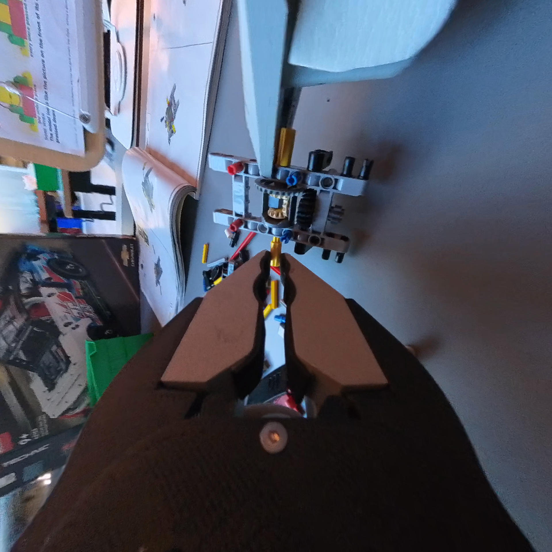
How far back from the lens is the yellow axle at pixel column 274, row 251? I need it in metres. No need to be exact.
Depth: 0.14 m.
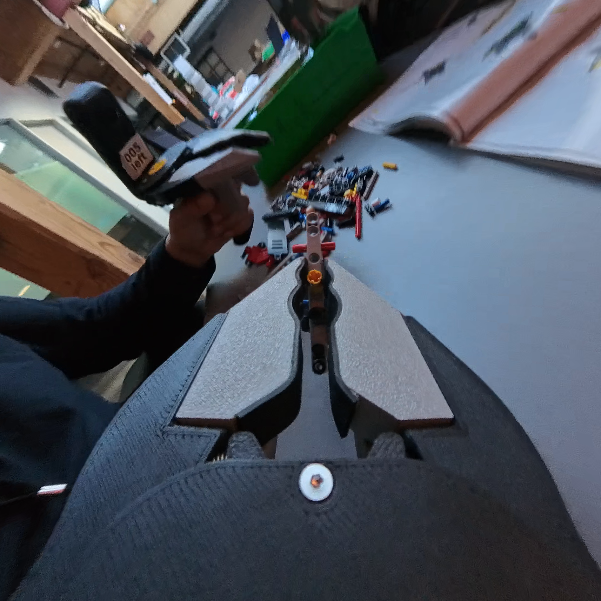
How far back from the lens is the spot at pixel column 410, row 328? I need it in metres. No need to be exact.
Depth: 0.09 m.
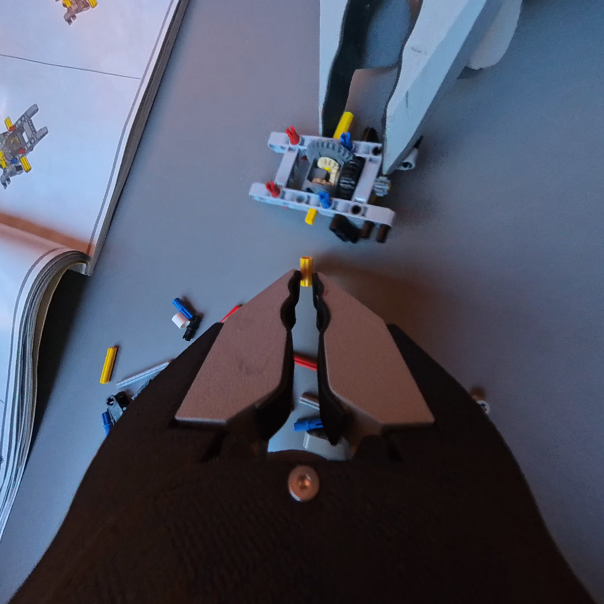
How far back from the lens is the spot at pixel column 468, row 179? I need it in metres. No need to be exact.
Depth: 0.15 m.
